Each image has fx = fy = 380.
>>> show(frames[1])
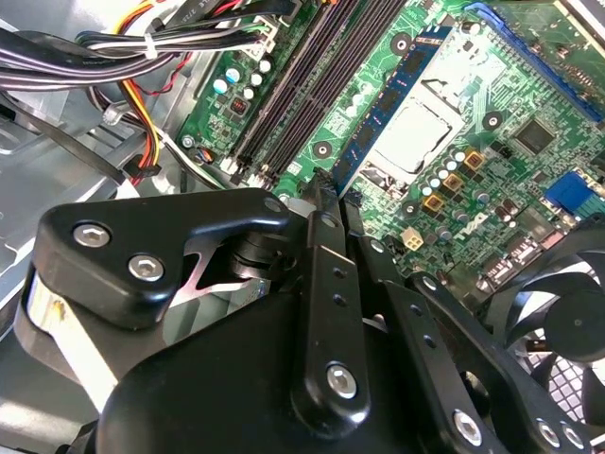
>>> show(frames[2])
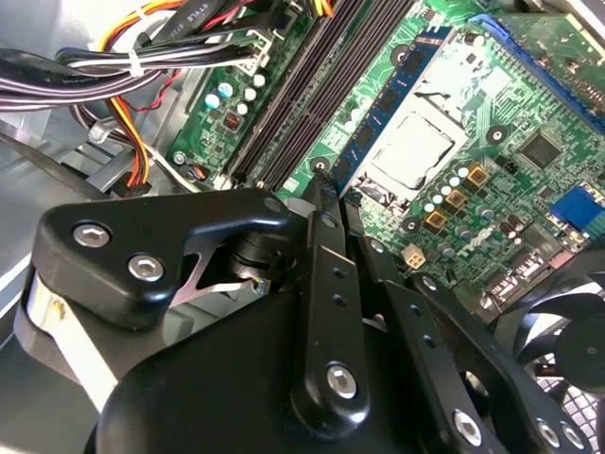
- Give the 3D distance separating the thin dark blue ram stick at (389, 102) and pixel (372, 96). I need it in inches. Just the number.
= 2.0
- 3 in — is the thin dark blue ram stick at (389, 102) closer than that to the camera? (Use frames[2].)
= no
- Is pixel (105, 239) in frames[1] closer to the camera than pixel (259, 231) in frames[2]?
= yes
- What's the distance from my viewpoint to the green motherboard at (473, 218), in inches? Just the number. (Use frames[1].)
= 10.4
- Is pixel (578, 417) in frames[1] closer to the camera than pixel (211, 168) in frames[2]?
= yes
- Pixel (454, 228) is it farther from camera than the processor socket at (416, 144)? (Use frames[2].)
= yes
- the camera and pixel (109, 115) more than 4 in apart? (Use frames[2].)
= yes
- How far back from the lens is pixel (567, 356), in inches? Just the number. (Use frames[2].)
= 7.1
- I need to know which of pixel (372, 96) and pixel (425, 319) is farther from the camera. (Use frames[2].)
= pixel (372, 96)
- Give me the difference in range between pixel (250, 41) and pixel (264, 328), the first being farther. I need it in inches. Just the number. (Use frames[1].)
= 3.8
